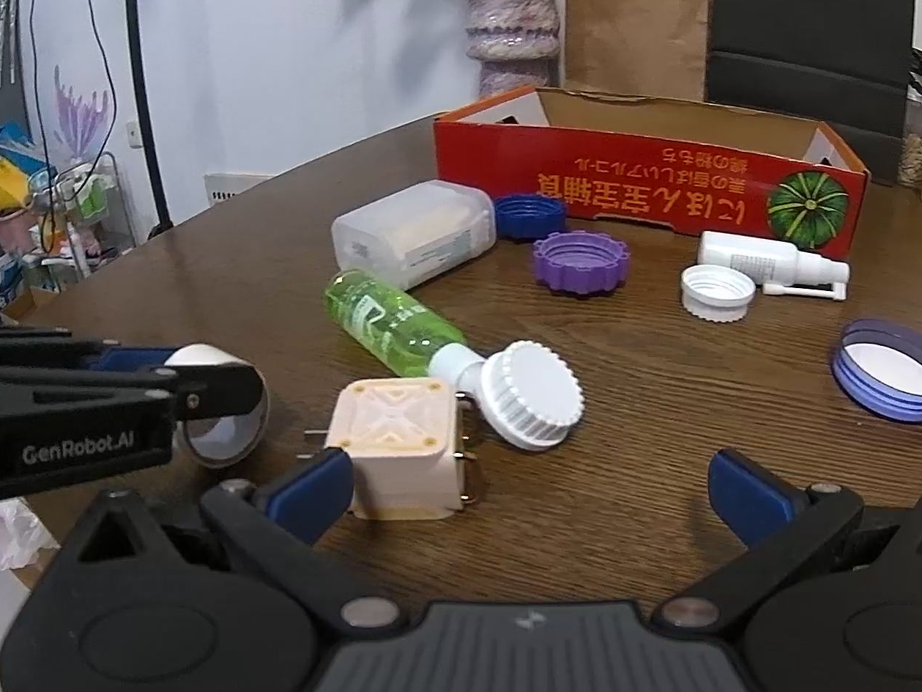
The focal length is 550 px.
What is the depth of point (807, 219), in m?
0.347
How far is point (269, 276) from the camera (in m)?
0.339
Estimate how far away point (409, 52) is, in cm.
85.6
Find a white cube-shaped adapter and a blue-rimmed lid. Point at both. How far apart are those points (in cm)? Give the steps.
White cube-shaped adapter: at (398, 424), depth ~ 17.3 cm
Blue-rimmed lid: at (521, 216), depth ~ 36.0 cm
Offset across the image ~ 11.1 cm
Depth offset = 36.0 - 17.3 = 18.7 cm
Distance = sqrt(offset across the image**2 + depth offset**2) = sqrt(11.1**2 + 18.7**2) = 21.7 cm
